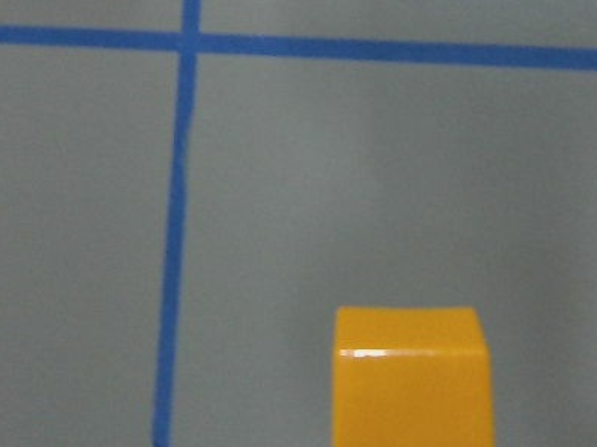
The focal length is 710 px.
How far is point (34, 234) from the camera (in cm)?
36.8
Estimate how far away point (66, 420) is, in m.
0.361
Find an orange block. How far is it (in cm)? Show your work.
Location: (413, 386)
Edge pixels: (333, 402), (490, 402)
Apparent span = 490 − 333 = 157 px
Actual span ≈ 3.3 cm
Distance from the camera = focal length × actual span / apparent span = 710 × 3.3 / 157 = 14.9 cm
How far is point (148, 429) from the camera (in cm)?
35.1
